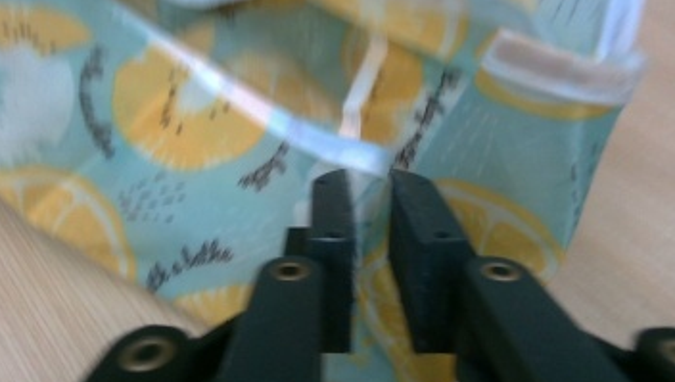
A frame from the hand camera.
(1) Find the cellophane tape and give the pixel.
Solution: Cellophane tape not visible.
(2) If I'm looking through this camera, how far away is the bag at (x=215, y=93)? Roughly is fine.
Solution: 135mm.
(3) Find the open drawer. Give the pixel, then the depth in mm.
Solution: No open drawer in view.
